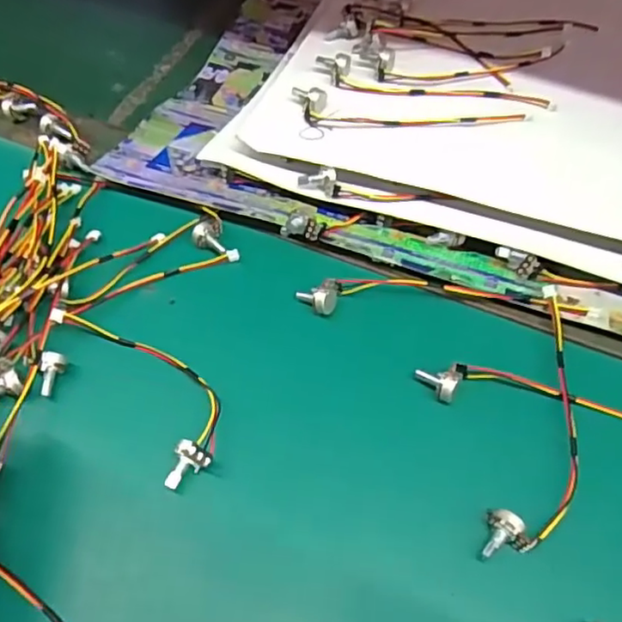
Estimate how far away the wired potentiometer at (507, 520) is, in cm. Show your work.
Edges: (555, 295), (483, 558)
Physical size ≈ 14.5 cm
Size in pixels = √((555 - 483)² + (558 - 295)²) = 273 px
Focal length ≈ 610 px
Distance from the camera = focal length · physical size / size in pixels = 610 · 14.5 / 273 = 32.4 cm
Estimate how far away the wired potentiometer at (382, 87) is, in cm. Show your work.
Edges: (316, 57), (553, 110)
Physical size ≈ 16.9 cm
Size in pixels = √((553 - 316)² + (110 - 57)²) = 243 px
Distance from the camera = focal length · physical size / size in pixels = 610 · 16.9 / 243 = 42.4 cm
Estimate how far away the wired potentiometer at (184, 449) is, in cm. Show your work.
Edges: (53, 309), (178, 487)
Physical size ≈ 12.2 cm
Size in pixels = √((178 - 53)² + (487 - 309)²) = 218 px
Distance from the camera = focal length · physical size / size in pixels = 610 · 12.2 / 218 = 34.1 cm
